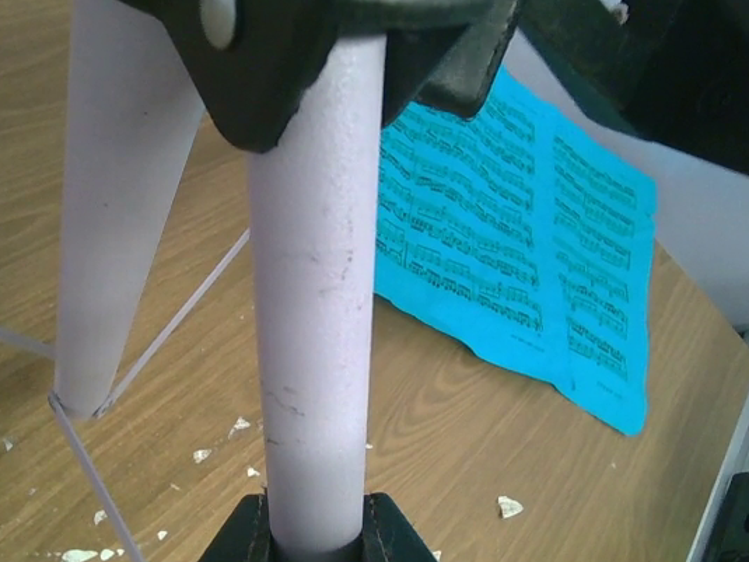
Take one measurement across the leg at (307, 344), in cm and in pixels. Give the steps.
Real size ≈ 1.3 cm
Endpoints: (258, 342), (370, 347)
Apparent size = √((370 − 258)² + (347 − 342)²) = 112 px
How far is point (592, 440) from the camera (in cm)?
36.7
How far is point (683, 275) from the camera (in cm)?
49.8
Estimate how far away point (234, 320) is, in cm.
29.2
